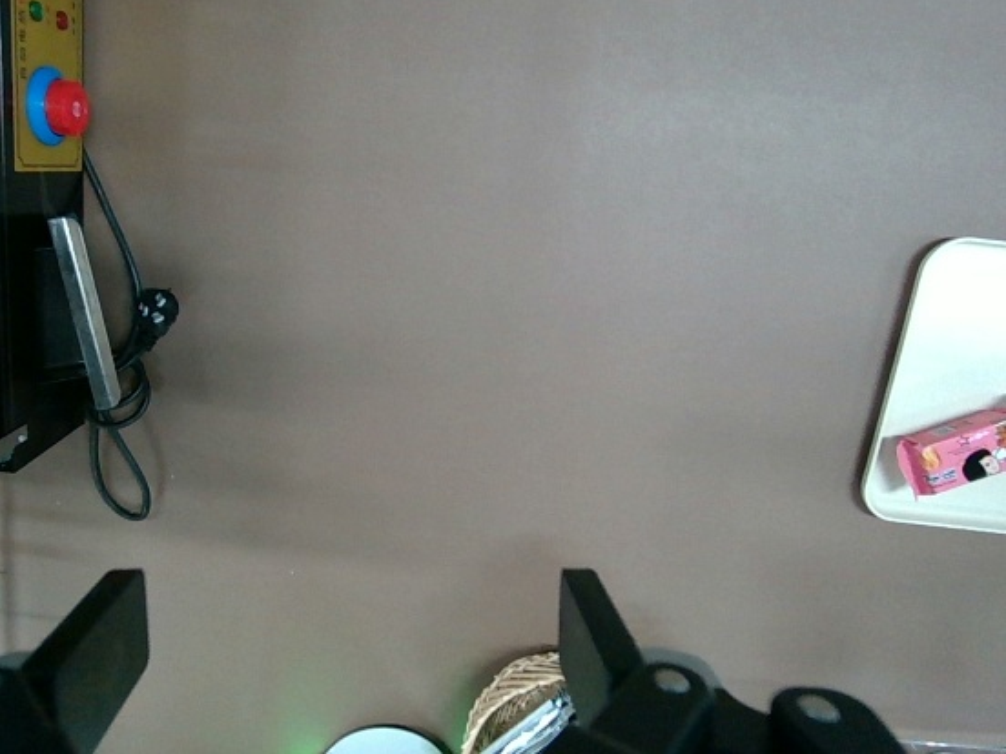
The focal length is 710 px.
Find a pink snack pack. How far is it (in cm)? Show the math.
Pixel: (959, 452)
Endpoints: (946, 421), (967, 483)
Span in the image = sqrt((967 - 946)**2 + (483 - 421)**2) = 65 px
Physical span ~ 5.2 cm
Distance = focal length * physical span / span in the image = 710 * 5.2 / 65 = 56.8 cm
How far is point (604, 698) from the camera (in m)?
0.10
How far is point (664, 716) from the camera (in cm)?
8.7
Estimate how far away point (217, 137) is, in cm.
59.5
